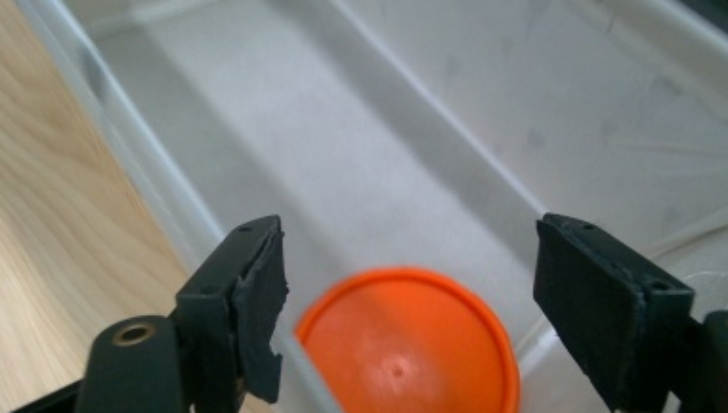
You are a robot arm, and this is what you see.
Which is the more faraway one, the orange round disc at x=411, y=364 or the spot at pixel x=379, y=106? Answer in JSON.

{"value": "spot at pixel x=379, y=106"}

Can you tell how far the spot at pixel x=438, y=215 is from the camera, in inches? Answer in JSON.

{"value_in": 14.1}

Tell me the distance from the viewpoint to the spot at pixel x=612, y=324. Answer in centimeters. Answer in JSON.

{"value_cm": 7.3}

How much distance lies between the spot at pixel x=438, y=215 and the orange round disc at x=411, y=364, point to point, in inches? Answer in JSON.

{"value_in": 5.0}

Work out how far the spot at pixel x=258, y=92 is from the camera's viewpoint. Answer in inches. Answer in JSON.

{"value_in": 15.5}

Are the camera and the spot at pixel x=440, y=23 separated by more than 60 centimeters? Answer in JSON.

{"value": false}

